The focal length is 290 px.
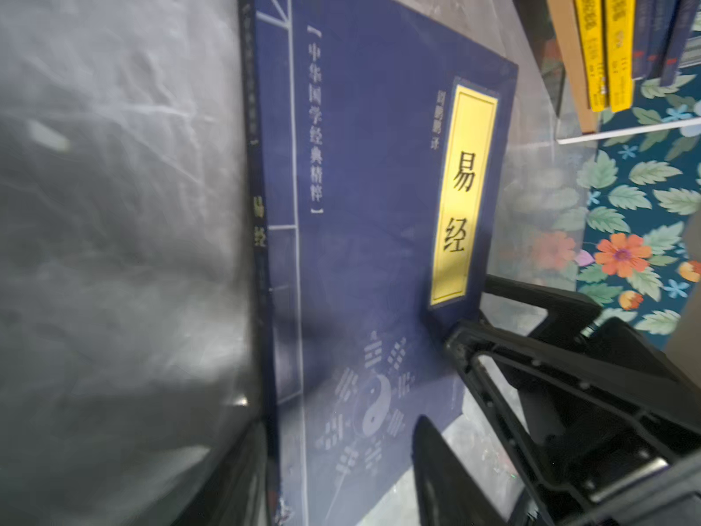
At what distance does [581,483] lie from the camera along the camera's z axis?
121 millimetres

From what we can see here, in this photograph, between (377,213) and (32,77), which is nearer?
(32,77)

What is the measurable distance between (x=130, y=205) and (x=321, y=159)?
0.052m

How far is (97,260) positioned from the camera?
0.202ft

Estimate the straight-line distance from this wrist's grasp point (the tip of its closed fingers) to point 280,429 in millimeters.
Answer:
19

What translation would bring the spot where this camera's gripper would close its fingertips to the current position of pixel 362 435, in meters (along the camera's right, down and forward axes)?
(0.009, 0.018, 0.033)

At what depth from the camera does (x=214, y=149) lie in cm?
7.6

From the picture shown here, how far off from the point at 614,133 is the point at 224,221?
1.343 feet

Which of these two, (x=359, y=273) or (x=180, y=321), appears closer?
(x=180, y=321)

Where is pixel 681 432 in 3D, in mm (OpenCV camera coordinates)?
(116, 55, 106)

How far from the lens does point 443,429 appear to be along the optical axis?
0.603 ft

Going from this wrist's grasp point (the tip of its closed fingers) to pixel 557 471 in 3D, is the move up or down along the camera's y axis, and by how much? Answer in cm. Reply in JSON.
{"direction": "down", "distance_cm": 3.2}

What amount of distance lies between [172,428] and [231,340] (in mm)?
25

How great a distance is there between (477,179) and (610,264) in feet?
2.337

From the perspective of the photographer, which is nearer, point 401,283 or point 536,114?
point 401,283

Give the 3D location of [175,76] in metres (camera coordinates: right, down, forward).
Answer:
(-0.041, -0.041, 0.068)

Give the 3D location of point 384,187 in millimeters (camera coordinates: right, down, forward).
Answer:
(13, -27, 116)

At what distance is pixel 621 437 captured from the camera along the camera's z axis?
0.383ft

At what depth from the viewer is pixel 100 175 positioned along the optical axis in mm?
60

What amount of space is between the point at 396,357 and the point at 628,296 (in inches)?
29.95

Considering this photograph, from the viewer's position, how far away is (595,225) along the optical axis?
2.242ft

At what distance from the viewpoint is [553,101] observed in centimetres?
33.0

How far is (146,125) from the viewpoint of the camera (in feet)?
0.214

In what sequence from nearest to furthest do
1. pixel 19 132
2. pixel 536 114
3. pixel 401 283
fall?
pixel 19 132
pixel 401 283
pixel 536 114

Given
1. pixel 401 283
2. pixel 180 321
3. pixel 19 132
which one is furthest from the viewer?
pixel 401 283

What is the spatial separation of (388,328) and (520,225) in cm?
23.0

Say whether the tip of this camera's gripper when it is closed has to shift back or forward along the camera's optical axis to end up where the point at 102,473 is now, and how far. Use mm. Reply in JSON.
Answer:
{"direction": "back", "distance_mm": 28}
